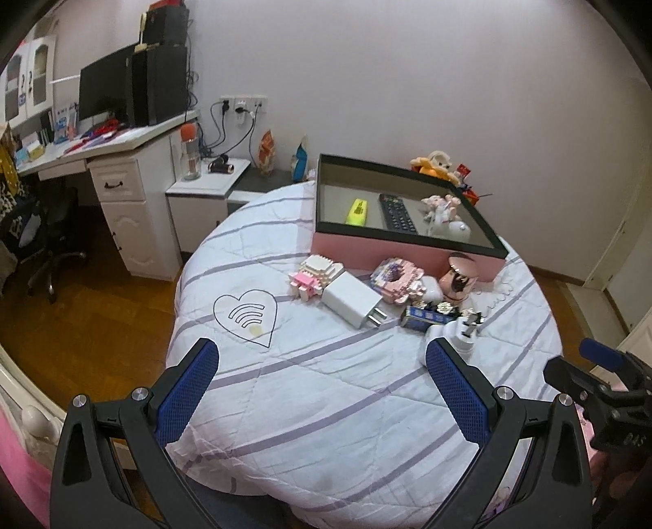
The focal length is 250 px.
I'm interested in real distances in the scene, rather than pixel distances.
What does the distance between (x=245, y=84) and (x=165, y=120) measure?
42.0 centimetres

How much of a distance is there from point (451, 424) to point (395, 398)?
6.2cm

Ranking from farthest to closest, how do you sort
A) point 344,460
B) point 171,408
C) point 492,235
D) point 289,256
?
point 492,235, point 289,256, point 344,460, point 171,408

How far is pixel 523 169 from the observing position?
108.2 cm

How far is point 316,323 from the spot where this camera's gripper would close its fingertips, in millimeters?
110

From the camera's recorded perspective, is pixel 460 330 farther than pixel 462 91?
No

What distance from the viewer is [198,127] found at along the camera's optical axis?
1059 millimetres

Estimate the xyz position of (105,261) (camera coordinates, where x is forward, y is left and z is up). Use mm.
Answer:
(1129, 1320, 42)

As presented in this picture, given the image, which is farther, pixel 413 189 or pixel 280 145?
pixel 280 145

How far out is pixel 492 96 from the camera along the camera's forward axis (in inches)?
33.18

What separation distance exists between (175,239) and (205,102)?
0.725m

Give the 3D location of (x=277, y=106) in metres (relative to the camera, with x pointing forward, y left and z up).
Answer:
(1.020, 0.204, 0.782)

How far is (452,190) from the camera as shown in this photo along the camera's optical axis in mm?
446

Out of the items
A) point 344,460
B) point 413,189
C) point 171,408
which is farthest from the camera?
point 413,189

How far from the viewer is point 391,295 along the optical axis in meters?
0.260

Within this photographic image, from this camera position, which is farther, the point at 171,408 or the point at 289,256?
the point at 289,256

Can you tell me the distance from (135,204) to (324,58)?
1.036m

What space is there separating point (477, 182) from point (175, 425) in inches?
63.13

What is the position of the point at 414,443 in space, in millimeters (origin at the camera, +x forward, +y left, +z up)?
(159, -78, -144)

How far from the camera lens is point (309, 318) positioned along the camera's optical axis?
0.795 feet

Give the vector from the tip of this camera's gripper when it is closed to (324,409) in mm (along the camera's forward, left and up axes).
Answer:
(47, -4, -77)

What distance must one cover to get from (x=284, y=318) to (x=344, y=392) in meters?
0.090

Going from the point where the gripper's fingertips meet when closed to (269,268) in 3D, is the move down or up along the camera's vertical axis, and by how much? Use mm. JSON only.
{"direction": "up", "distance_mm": 35}

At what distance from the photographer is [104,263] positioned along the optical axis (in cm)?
111.8

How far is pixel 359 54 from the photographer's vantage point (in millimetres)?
823

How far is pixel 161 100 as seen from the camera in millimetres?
720

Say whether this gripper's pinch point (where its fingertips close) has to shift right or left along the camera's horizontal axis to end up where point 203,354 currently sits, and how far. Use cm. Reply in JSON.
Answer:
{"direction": "left", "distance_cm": 4.9}
